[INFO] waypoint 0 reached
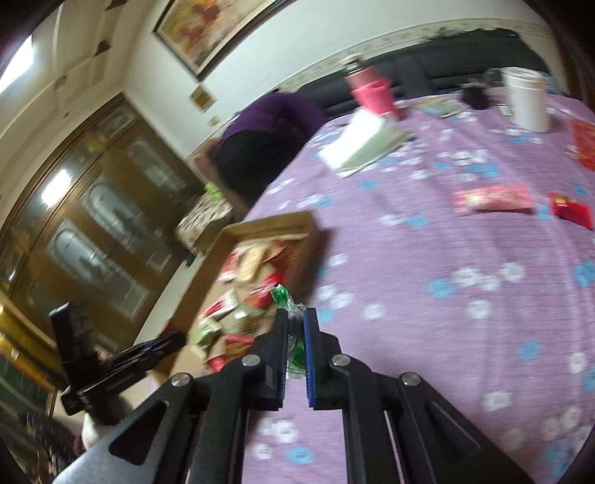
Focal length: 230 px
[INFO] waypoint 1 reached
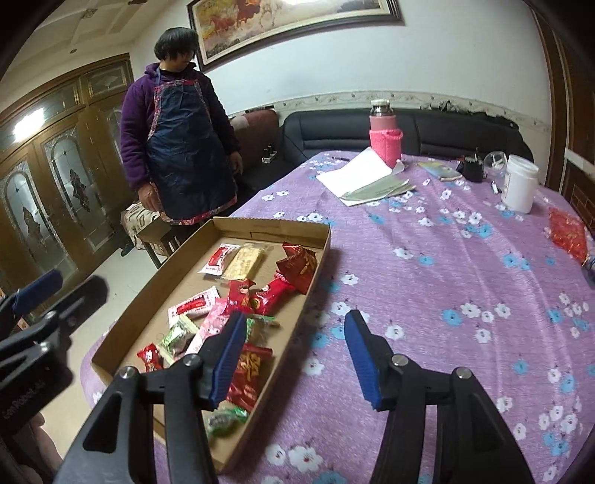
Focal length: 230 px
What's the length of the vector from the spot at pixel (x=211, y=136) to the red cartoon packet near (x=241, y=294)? 92.3 centimetres.
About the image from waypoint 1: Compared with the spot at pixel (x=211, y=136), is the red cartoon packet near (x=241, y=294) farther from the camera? Nope.
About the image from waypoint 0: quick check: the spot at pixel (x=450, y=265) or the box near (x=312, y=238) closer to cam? The spot at pixel (x=450, y=265).
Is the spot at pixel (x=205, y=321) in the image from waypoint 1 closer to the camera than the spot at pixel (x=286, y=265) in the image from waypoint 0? Yep.
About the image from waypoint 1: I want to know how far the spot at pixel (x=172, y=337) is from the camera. 21.2 centimetres.
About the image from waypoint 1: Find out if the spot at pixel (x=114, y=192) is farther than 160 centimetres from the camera Yep.
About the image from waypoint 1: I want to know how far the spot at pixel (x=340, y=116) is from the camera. 137.2 centimetres.
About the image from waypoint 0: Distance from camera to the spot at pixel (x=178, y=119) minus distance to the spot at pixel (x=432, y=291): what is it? 215.1 centimetres.
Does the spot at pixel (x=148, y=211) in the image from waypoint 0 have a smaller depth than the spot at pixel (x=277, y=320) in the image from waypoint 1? Nope.
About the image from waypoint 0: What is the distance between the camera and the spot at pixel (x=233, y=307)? 31.6 centimetres.
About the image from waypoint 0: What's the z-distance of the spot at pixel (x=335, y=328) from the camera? 22.2 centimetres.
